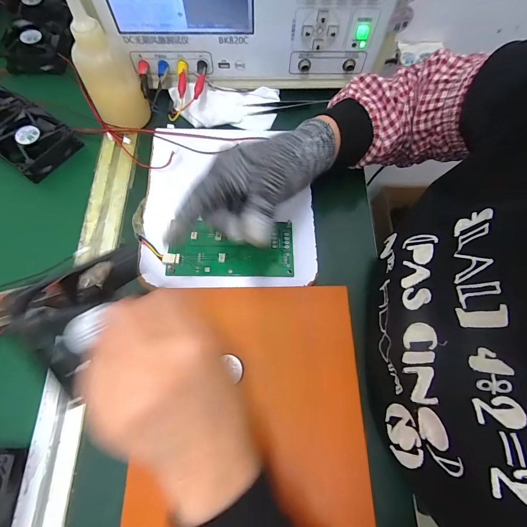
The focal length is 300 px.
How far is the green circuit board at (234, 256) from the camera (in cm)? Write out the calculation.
Edge pixels: (164, 254), (293, 253)
Actual size across the view ≈ 14.0 cm
Apparent size = √((293 − 164)² + (254 − 253)²) = 129 px
Depth = focal length × actual size / apparent size = 300 × 14.0 / 129 = 32.6 cm
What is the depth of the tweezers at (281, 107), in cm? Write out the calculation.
Edge pixels: (255, 111), (328, 103)
Actual size across the view ≈ 10.1 cm
Apparent size = √((328 − 255)² + (111 − 103)²) = 73 px
Depth = focal length × actual size / apparent size = 300 × 10.1 / 73 = 41.5 cm
